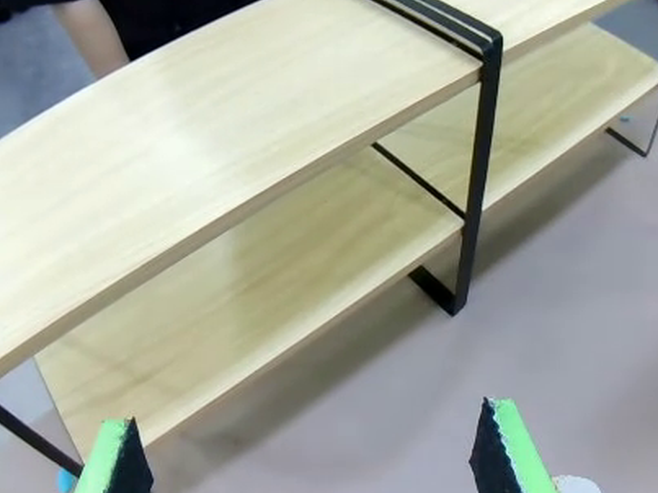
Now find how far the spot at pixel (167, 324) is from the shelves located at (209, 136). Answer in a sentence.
The segment joining the shelves located at (209, 136) and the spot at pixel (167, 324) has a length of 7.9 in.
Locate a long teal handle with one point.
The camera can't see the long teal handle from here.
